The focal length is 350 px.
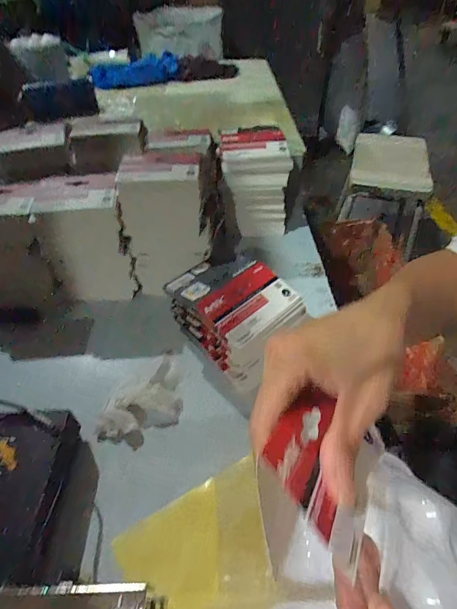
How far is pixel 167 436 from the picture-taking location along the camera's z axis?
0.37 meters

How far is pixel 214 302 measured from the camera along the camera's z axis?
0.38 m

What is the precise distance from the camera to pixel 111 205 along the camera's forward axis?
43.5cm

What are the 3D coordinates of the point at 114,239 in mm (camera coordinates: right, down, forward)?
(-148, -84, 458)

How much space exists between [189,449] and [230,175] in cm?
38.9

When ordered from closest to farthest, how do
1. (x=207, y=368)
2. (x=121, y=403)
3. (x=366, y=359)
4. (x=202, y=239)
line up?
1. (x=366, y=359)
2. (x=121, y=403)
3. (x=207, y=368)
4. (x=202, y=239)

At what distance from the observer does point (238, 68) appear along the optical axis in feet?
3.54

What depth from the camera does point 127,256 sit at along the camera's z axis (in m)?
0.47

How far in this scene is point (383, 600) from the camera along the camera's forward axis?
160 mm

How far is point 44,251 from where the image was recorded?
1.514ft

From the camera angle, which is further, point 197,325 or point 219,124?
point 219,124

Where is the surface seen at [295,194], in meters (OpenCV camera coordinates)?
(0.111, -0.181, 0.581)

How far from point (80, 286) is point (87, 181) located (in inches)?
5.55

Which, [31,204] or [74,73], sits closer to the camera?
[31,204]

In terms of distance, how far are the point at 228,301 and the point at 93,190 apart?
0.23m

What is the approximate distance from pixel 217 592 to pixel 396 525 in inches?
6.26

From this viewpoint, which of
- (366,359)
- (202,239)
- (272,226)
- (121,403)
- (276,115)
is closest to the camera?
(366,359)

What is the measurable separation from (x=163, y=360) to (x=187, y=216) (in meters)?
0.18

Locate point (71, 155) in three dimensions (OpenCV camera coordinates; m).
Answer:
(-0.230, -0.218, 0.518)

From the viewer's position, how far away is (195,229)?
46.1 centimetres

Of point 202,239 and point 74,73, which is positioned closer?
point 202,239

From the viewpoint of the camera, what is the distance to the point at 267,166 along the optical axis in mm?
527

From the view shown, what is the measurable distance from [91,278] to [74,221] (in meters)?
0.08
